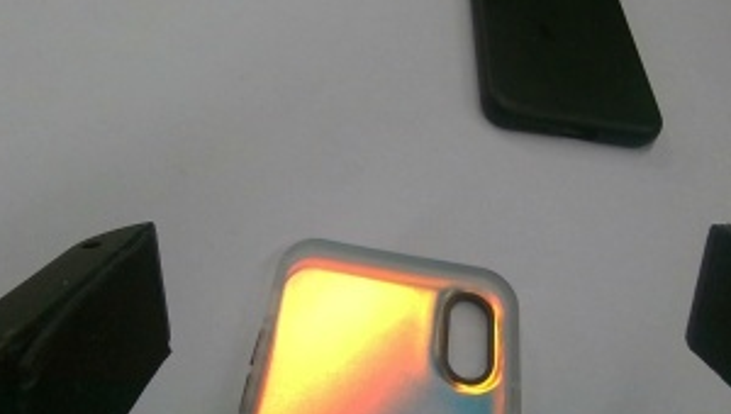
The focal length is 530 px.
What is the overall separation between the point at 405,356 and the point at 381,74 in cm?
12.4

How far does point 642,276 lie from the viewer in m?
0.186

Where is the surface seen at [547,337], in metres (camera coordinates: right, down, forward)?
(0.058, 0.042, 0.167)

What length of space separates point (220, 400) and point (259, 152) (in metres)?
0.090

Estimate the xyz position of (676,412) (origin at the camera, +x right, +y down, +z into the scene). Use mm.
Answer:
(96, 63, 158)

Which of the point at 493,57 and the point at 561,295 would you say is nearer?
the point at 561,295

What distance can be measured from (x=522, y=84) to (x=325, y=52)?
0.084 meters

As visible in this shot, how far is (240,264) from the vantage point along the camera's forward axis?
0.167m

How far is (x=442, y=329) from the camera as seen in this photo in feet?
0.534

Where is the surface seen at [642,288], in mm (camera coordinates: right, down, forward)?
(97, 29, 183)

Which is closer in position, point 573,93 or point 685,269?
point 685,269

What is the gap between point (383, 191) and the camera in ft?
0.630

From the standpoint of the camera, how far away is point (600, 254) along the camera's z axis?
18.9cm

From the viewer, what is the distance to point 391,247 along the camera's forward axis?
0.179 meters

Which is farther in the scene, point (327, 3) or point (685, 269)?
point (327, 3)

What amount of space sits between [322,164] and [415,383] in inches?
3.35

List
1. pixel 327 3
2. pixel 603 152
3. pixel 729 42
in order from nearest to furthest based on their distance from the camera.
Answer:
pixel 603 152
pixel 327 3
pixel 729 42

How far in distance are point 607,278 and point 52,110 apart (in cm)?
20.6

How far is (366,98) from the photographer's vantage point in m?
0.218

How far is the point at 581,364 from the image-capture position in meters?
0.163

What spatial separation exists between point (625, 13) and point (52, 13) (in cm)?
27.3

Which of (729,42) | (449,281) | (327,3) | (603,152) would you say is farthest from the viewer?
(729,42)

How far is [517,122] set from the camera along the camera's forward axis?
214mm
